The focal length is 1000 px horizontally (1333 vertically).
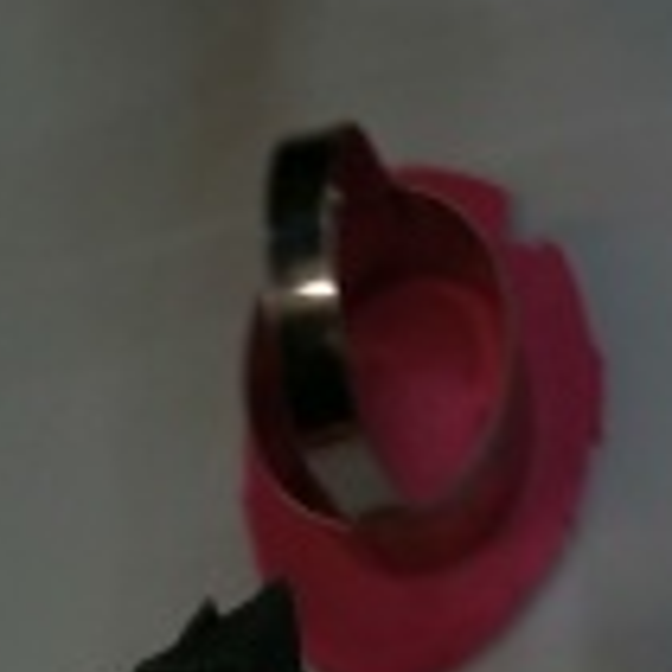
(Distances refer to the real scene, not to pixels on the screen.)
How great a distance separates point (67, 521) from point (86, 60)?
0.361 feet

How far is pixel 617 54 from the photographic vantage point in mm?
258

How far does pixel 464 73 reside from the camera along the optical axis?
0.272 m

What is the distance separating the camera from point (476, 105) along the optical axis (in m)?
0.268

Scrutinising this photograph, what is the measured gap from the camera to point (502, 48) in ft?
0.886

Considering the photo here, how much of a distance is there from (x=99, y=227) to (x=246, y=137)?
0.048 meters

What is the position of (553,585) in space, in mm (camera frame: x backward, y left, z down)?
(-224, -50, 43)

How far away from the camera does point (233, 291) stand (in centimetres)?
28.0

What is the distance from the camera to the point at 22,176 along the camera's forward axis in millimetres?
319

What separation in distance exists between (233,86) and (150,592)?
111mm

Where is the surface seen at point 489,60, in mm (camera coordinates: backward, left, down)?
(-270, -41, -54)

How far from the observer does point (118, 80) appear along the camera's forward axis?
0.316 metres

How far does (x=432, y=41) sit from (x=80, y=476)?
13.0 cm

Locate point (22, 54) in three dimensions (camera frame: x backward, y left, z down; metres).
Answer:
(-0.333, 0.096, -0.064)

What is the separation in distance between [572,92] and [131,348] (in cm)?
13.0

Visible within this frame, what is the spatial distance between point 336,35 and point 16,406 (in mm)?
119

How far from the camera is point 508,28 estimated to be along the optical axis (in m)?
0.271

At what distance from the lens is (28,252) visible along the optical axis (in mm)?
309
